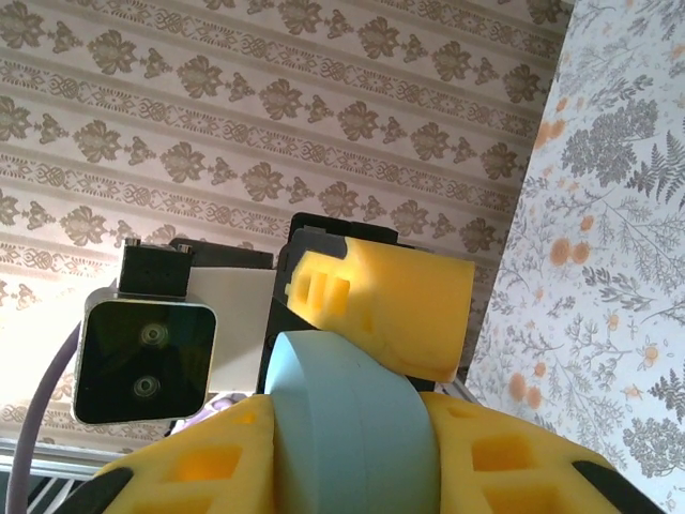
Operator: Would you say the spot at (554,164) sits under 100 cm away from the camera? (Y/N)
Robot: Y.
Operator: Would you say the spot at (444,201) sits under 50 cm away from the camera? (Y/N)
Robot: N.
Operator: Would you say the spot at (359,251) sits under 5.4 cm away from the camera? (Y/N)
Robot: N.
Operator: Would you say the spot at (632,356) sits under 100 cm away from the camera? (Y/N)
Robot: Y.
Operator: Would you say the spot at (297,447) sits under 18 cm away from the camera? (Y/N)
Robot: Y.
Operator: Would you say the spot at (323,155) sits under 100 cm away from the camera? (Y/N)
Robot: Y.
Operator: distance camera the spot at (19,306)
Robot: Maybe 70.2 cm.
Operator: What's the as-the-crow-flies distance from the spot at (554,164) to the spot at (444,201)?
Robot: Around 19.9 cm.
